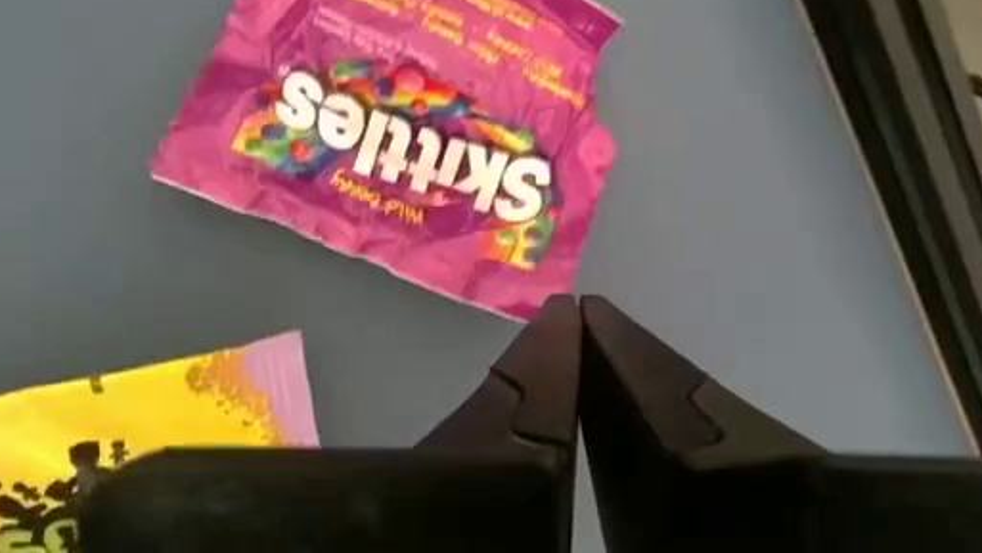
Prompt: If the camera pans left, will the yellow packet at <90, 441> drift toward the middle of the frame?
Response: Yes

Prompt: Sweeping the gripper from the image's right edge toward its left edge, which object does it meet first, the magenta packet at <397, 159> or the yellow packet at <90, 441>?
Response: The magenta packet

